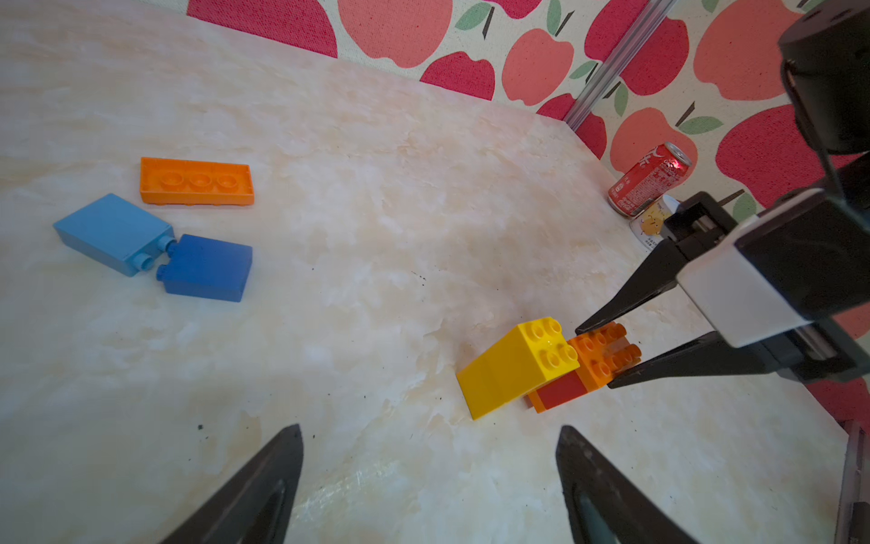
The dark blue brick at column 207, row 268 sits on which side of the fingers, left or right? Left for the dark blue brick at column 207, row 268.
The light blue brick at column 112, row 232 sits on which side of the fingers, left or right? Left for the light blue brick at column 112, row 232.
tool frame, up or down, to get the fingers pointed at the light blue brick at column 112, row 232 In gripper coordinates, the vertical direction toward the light blue brick at column 112, row 232 is up.
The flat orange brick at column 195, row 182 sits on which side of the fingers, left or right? Left for the flat orange brick at column 195, row 182.
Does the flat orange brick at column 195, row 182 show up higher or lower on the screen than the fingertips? The flat orange brick at column 195, row 182 is higher in the image.
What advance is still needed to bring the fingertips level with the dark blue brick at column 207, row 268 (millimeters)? 100 millimeters along the approach axis.
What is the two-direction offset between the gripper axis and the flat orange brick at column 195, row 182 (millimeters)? Move the gripper 165 millimeters to the left and 40 millimeters up.
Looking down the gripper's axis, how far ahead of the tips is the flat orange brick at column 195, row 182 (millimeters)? 155 millimeters in the pointing direction.
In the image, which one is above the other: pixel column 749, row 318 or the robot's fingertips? Pixel column 749, row 318 appears above the robot's fingertips in the image.
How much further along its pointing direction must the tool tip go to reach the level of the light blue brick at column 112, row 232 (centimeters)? About 9.9 centimeters.
